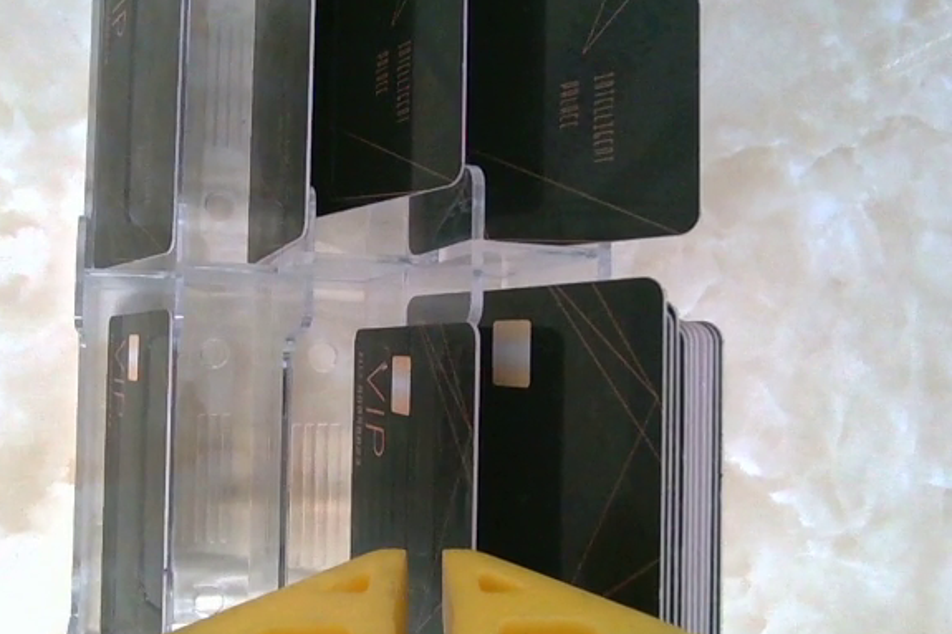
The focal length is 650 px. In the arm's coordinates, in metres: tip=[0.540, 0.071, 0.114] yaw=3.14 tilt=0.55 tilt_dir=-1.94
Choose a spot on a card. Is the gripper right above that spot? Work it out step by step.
Card: at (136, 373)
Where the gripper would land: (391, 533)
Offset right in the image ≈ -0.053 m
Offset up in the image ≈ 0.030 m
Image right, in the arm's axes = (cos(yaw), sin(yaw)) = (cos(3.14), sin(3.14)) = (-1.000, 0.002)
Image up, in the arm's axes = (-sin(yaw), cos(yaw)) = (-0.002, -1.000)
Move = offset right * image right + offset up * image up = -0.053 * (-1.000, 0.002) + 0.030 * (-0.002, -1.000) = (0.053, -0.030) m
Goal = tip + move = (0.540, 0.071) + (0.053, -0.030) = (0.593, 0.041) m
Length of the move = sqrt(0.053^2 + (-0.030)^2) = 0.061 m
Lined up (within 0.02 m)? 0.061 >= 0.02, so no
